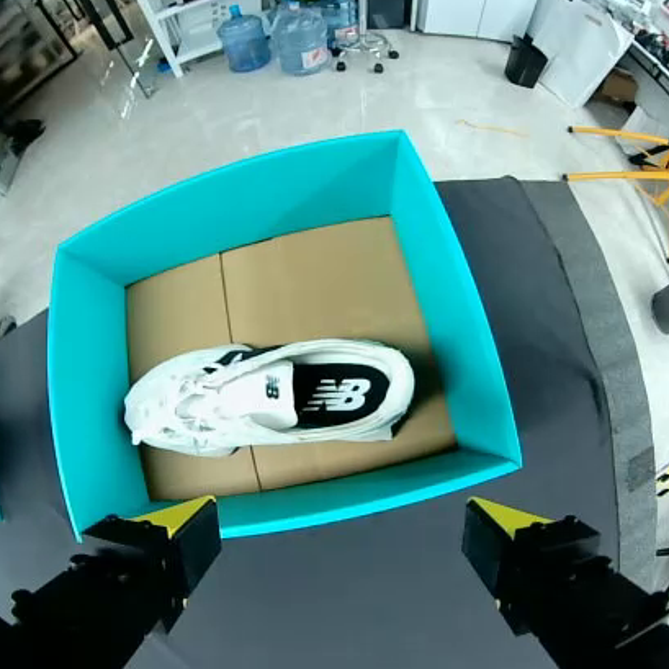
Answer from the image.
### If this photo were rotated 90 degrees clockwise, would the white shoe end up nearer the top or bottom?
top

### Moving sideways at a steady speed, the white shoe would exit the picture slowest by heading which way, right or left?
right

